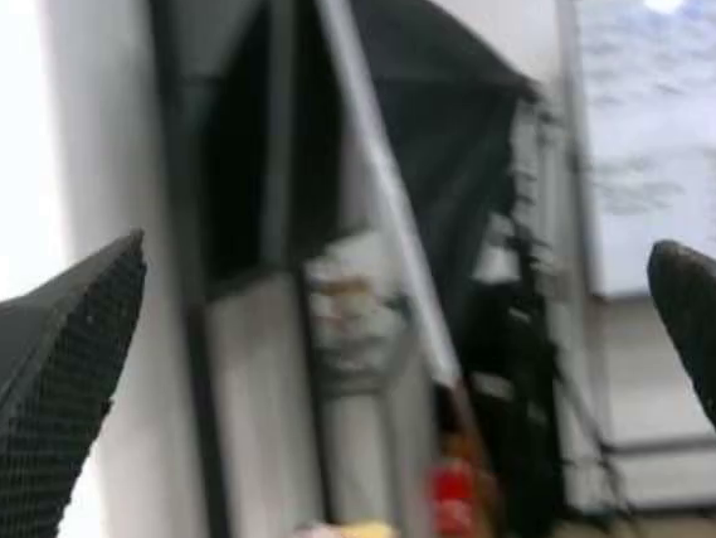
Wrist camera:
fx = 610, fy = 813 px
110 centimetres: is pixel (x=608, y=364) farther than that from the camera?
yep
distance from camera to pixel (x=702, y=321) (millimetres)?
109 millimetres
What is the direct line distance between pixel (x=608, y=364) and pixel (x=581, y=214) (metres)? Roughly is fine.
0.49 metres
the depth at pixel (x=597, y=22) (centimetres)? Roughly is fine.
240 centimetres
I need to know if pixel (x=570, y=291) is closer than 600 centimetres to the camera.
yep
